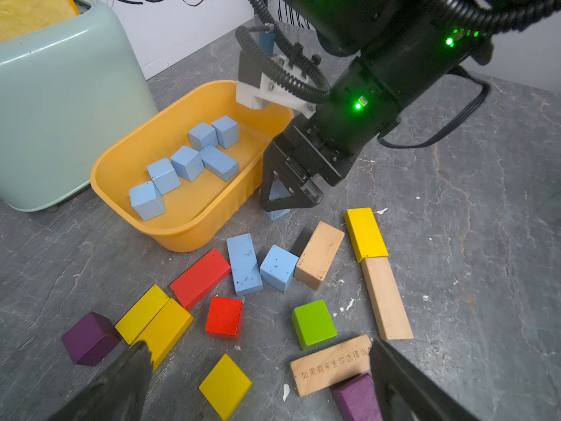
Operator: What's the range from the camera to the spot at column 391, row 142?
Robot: Looks like 388 mm.
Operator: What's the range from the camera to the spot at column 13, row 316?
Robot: Looks like 222 mm.
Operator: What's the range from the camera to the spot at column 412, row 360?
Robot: Looks like 225 mm.
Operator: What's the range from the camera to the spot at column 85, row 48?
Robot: Looks like 236 mm.
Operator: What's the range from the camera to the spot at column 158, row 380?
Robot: Looks like 203 mm.
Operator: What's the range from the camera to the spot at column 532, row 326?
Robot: Looks like 248 mm.
